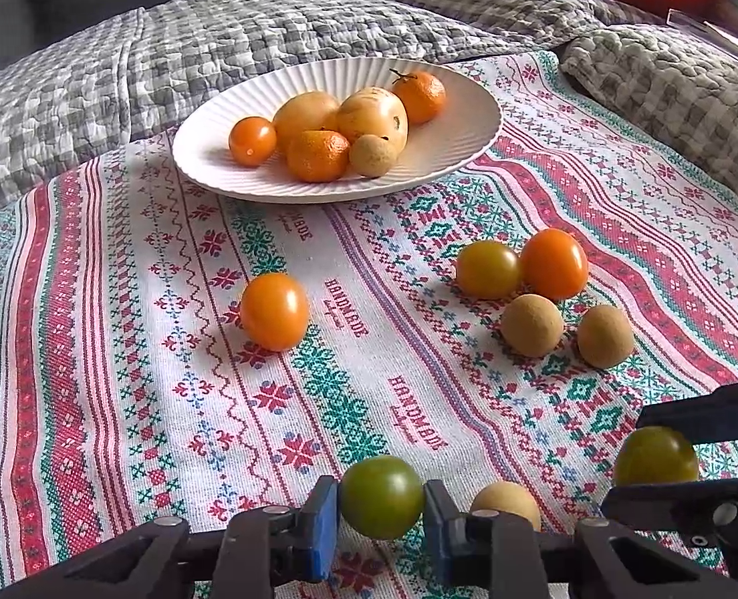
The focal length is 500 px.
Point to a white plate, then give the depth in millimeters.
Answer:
(461, 139), 297 millimeters

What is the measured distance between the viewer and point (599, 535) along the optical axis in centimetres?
8.5

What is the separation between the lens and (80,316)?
0.242 meters

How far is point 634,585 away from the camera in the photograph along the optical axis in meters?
0.062

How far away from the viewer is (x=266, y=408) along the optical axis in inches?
8.02

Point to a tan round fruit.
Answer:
[505, 501]

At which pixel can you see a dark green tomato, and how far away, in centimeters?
[383,497], 14.0 centimeters

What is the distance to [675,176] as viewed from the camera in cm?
31.7

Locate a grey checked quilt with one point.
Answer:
[60,92]

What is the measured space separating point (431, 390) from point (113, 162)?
311 mm

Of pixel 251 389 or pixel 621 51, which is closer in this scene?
pixel 251 389

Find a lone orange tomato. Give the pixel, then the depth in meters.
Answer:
(274, 310), 0.214 meters

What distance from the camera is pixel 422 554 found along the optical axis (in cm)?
15.7

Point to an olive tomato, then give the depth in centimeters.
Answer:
(488, 269), 23.0 centimeters

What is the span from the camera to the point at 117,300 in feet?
0.820

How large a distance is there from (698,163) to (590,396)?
0.286m

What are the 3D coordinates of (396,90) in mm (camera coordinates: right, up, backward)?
(18, 145, -322)

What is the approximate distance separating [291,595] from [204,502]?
49mm

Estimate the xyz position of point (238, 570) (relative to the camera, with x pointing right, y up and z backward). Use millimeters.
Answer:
(-23, -46, -74)

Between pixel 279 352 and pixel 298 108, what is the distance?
170mm

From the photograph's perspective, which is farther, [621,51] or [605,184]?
[621,51]

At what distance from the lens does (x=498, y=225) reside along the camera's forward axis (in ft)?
0.915

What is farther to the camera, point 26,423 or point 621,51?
point 621,51
